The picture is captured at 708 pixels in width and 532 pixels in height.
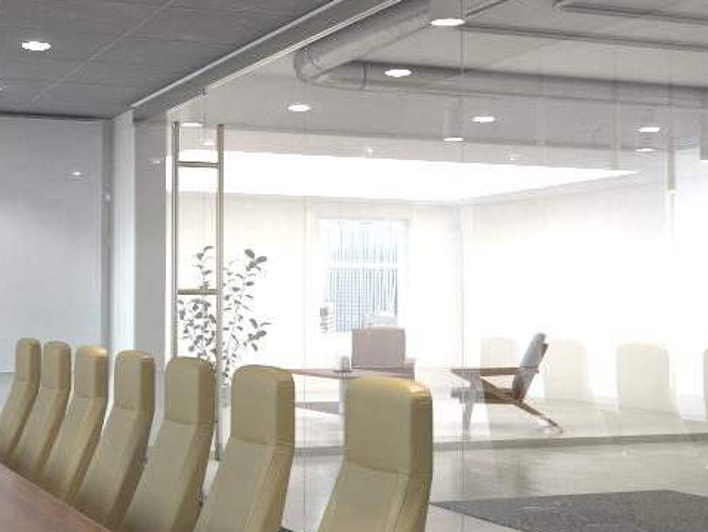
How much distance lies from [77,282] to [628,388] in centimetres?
816

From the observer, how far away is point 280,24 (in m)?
8.78

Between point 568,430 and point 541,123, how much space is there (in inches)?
55.1

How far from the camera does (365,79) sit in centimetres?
780

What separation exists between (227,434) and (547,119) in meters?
4.58

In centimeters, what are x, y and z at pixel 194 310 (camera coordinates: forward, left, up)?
(1056, 129, -36)

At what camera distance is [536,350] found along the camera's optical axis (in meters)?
6.15

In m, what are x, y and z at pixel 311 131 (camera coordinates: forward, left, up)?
(8.50, 0.27, 0.87)

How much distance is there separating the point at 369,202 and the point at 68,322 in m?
5.81

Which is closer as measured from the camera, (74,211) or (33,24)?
(33,24)

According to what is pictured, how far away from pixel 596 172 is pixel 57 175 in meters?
7.97

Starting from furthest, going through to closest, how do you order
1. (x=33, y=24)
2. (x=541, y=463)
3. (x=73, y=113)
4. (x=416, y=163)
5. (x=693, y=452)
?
1. (x=73, y=113)
2. (x=33, y=24)
3. (x=416, y=163)
4. (x=541, y=463)
5. (x=693, y=452)

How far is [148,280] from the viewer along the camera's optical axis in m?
11.7

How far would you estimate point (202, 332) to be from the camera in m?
10.4

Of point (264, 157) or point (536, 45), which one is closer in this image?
point (536, 45)

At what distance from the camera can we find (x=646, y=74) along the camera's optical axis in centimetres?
547

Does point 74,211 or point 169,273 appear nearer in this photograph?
point 169,273

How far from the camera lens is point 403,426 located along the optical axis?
368 centimetres

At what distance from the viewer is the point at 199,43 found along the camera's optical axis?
9.38 meters

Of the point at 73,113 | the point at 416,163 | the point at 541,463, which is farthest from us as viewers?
the point at 73,113

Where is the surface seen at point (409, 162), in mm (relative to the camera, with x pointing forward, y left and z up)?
(7287, -302, 571)

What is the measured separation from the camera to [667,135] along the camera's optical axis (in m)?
5.35

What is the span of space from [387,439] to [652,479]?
79.5 inches
